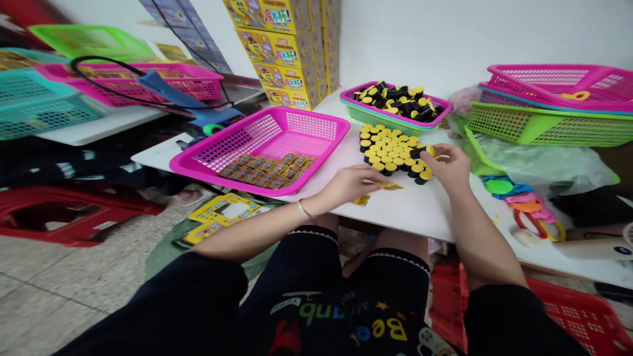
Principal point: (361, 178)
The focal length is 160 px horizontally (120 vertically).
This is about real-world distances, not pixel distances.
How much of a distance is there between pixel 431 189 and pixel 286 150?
43.2 centimetres

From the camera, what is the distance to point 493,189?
431 millimetres

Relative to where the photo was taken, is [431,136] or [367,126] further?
[431,136]

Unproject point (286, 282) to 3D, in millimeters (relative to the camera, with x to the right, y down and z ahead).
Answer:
(-195, 357, 412)

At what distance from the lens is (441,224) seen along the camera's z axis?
0.359 metres

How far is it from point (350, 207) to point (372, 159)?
6.86 inches

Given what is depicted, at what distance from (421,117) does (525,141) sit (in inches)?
10.58

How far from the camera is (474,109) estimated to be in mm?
439

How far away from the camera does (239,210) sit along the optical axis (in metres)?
0.795

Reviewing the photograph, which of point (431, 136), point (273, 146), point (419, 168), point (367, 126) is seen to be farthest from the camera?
point (431, 136)

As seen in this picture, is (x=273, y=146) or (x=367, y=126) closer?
(x=273, y=146)

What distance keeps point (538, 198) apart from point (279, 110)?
763 mm

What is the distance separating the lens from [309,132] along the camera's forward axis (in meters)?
0.513

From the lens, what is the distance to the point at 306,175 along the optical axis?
0.306 m

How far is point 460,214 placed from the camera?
0.987 feet

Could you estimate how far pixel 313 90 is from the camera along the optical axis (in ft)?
1.914

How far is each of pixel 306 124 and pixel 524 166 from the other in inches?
23.26

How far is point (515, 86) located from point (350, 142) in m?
0.421

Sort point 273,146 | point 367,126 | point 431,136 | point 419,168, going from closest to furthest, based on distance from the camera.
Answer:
point 419,168 < point 273,146 < point 367,126 < point 431,136

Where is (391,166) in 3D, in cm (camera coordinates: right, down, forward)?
(7.5, -3.7, 40.7)

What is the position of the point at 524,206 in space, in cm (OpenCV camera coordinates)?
(40.1, 9.2, 39.4)

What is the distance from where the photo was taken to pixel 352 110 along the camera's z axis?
0.553 metres

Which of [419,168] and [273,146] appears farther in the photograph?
[273,146]
